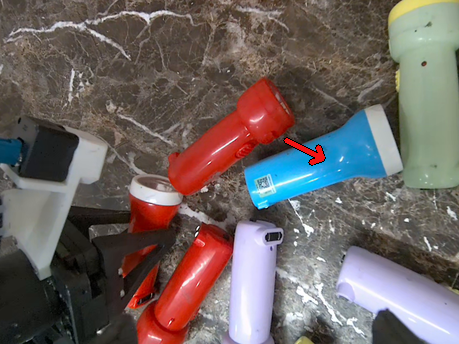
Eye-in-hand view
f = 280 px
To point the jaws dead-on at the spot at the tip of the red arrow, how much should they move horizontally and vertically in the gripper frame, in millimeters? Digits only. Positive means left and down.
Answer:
[-48, 0]
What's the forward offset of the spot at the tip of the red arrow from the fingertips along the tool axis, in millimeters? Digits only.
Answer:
126
